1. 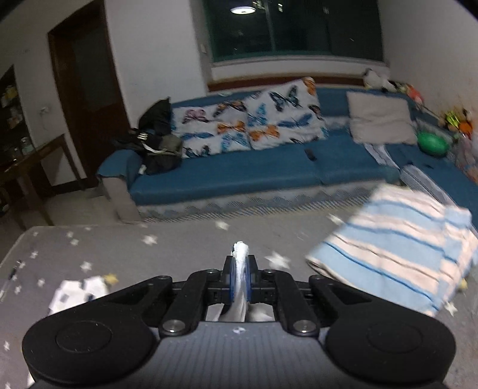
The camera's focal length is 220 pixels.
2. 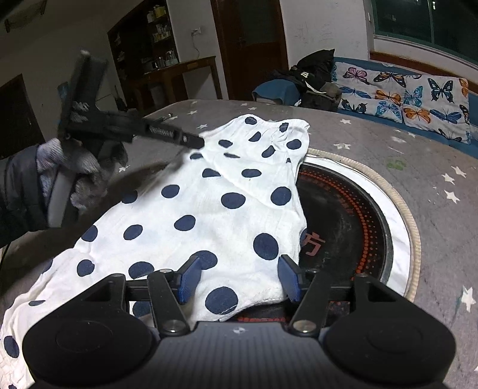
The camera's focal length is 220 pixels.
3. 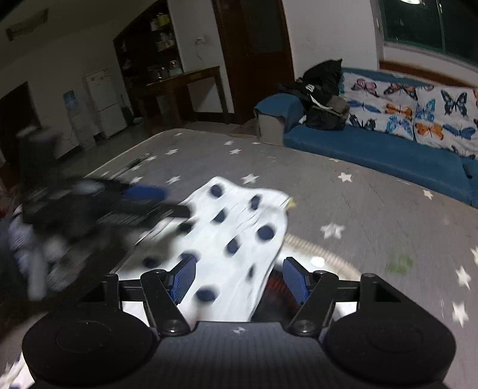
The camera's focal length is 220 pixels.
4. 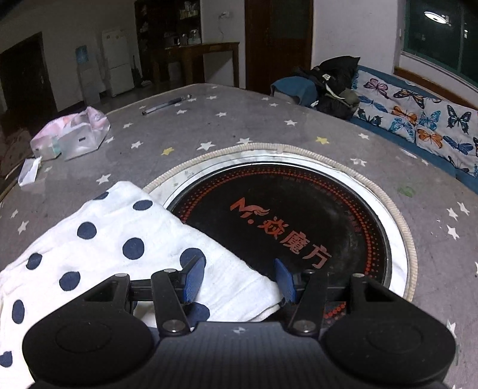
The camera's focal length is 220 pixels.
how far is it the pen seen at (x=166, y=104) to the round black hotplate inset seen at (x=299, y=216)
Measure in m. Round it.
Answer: 0.5
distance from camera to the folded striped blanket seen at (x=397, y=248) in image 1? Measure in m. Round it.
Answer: 0.2
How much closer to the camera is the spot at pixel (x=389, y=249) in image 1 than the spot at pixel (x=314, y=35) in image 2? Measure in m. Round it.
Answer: 1.2
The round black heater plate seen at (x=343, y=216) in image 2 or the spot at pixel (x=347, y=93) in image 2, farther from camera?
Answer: spot at pixel (x=347, y=93) in image 2
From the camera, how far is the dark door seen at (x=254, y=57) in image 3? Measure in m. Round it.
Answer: 1.9
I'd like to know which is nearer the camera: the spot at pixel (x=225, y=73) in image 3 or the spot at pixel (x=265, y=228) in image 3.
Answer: spot at pixel (x=265, y=228) in image 3
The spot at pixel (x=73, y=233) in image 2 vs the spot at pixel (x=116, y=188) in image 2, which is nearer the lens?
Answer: spot at pixel (x=73, y=233) in image 2
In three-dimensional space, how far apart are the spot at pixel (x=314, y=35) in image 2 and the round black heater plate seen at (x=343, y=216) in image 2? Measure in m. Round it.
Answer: 2.0
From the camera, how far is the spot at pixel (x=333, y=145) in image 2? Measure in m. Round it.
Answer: 0.3
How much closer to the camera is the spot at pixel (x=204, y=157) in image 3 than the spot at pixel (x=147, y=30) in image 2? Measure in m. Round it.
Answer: 2.0
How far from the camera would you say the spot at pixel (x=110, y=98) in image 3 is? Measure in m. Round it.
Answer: 3.4
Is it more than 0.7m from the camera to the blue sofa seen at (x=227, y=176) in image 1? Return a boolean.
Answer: True
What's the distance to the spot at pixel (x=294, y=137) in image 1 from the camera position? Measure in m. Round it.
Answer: 1.5
